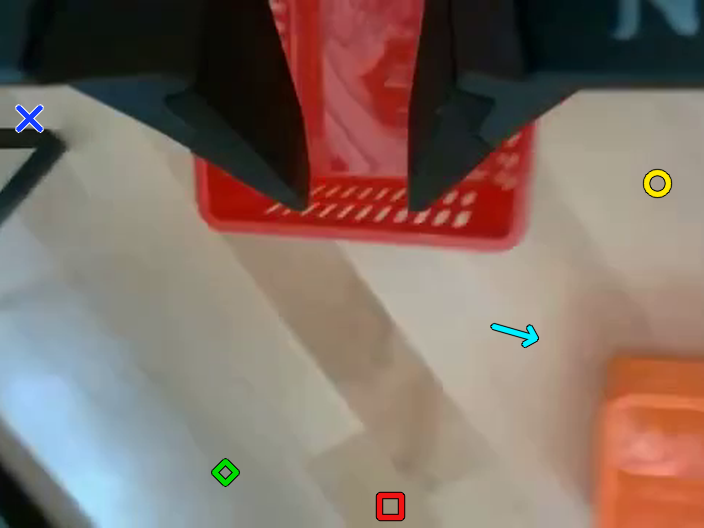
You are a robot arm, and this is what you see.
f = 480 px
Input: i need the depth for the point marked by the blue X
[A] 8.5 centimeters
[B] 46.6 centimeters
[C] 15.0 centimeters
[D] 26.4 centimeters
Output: D
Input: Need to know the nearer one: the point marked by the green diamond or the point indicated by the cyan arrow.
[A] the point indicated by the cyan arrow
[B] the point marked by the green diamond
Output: A
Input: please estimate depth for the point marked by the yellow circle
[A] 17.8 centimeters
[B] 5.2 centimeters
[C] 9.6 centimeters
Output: A
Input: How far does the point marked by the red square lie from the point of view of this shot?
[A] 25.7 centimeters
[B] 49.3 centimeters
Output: A
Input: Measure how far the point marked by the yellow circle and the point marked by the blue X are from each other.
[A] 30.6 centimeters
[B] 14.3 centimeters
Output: A
